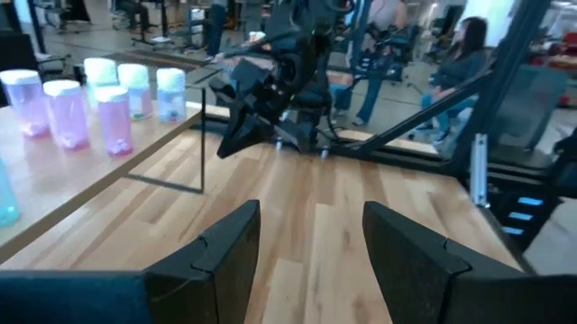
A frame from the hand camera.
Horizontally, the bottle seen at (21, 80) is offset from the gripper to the left.
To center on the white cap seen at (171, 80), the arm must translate left.
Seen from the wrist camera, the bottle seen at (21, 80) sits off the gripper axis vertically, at 3.7 centimeters up.
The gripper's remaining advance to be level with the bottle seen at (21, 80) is 17.8 centimeters.
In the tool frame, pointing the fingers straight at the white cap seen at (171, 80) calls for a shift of 15.9 centimeters left and 3.0 centimeters up.
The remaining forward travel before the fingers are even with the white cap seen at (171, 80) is 27.8 centimeters.
